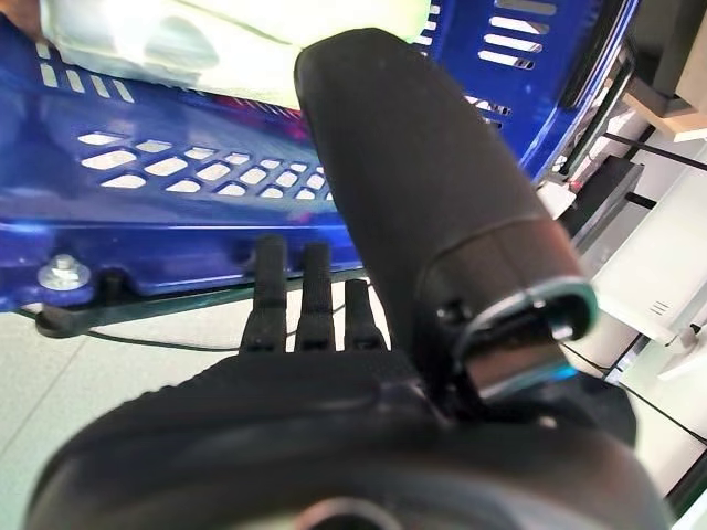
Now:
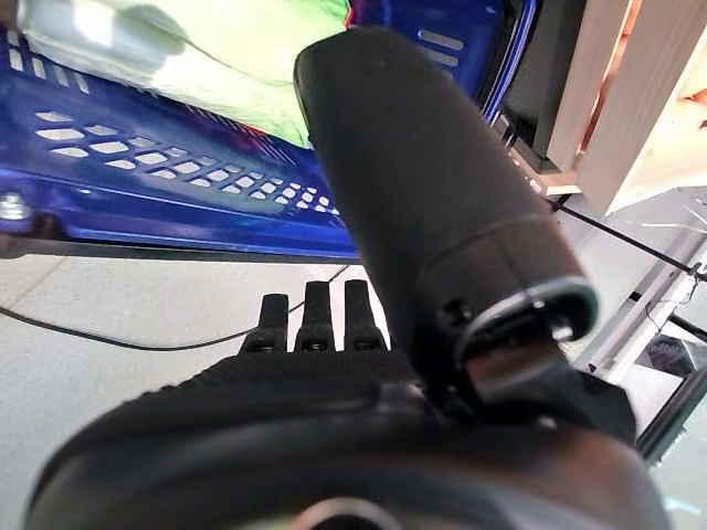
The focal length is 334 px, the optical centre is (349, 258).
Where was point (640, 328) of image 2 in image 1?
out of view
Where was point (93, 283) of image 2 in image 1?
hidden
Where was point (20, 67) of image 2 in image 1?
[54, 83]
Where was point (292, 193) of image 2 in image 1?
hidden
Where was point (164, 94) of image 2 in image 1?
[211, 90]
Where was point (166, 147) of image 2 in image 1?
[226, 154]
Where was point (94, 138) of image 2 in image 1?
[148, 158]
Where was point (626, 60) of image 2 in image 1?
out of view
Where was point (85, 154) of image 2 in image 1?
[142, 181]
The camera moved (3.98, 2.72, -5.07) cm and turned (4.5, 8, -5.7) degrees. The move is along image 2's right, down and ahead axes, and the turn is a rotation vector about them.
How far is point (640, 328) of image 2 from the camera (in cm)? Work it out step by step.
Match in image 1: out of view, so can't triangulate
Estimated depth ≈ 126.9 cm
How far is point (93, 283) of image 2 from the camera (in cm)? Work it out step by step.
Match in image 1: hidden, so can't triangulate
Estimated depth ≈ 53.2 cm
